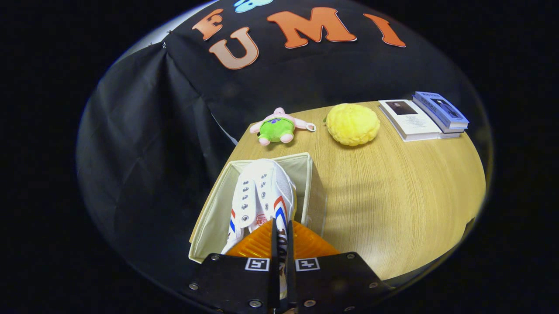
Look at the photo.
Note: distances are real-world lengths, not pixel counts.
**Question:** How far are the point at (183, 192) and the point at (214, 174) from each other? Round it.
**Answer:** Roughly 29 cm.

**Question:** What's the camera-distance offset of the point at (164, 146) beyond the wooden table seen at (393, 192)? Round it.
**Answer:** Roughly 36 cm.

**Question:** How far does the camera sit from the point at (281, 57)? Round it.
**Answer:** Roughly 53 cm.

**Question:** If I'm looking through this camera, how far away is the plush toy seen at (276, 127)? Round it.
**Answer:** Roughly 49 cm.

**Question:** distance from camera to the fabric storage box seen at (209, 217)? Round it.
**Answer:** Roughly 23 cm.

